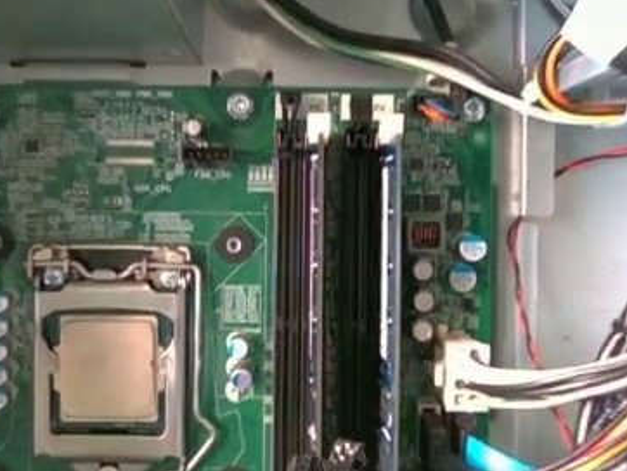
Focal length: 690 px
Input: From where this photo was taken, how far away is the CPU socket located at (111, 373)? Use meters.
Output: I'd say 0.208 m.
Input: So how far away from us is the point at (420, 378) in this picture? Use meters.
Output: The depth is 0.212 m.
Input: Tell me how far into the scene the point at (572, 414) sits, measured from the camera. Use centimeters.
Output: Its depth is about 22.9 cm.
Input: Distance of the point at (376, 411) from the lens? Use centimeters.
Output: Depth: 20.0 cm.
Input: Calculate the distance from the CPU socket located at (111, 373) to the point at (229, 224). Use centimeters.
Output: Around 5.8 cm.
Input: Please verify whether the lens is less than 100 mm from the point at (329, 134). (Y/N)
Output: N.
